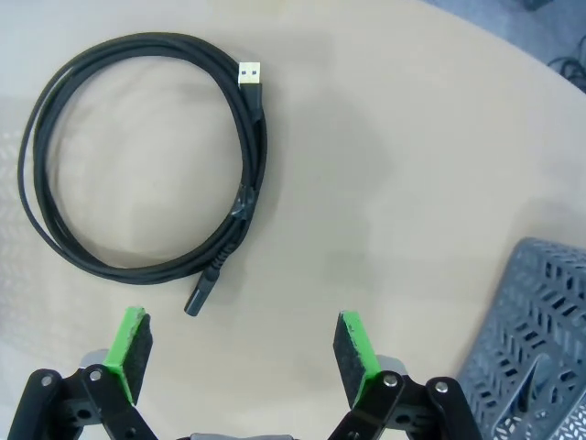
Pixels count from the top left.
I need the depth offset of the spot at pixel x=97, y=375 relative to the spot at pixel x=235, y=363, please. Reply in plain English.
About -0.165 m.
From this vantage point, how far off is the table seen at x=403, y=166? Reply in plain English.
Somewhere near 0.205 m.
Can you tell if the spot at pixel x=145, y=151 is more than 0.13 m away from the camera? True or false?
true
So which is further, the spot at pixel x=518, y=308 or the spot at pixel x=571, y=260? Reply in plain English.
The spot at pixel x=518, y=308 is further.
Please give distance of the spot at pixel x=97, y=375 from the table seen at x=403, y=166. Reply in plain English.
They're about 0.198 m apart.
